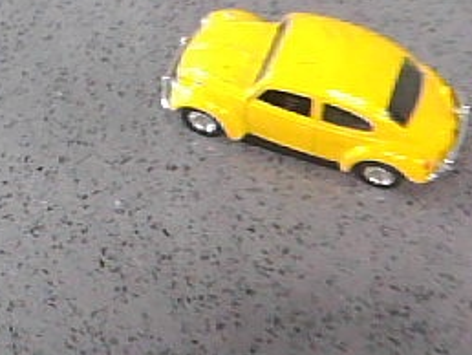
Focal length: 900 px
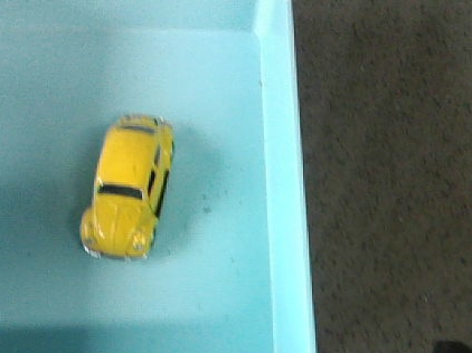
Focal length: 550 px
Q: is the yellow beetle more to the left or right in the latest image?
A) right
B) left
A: B
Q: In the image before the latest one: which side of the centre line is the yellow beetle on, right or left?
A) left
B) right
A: B
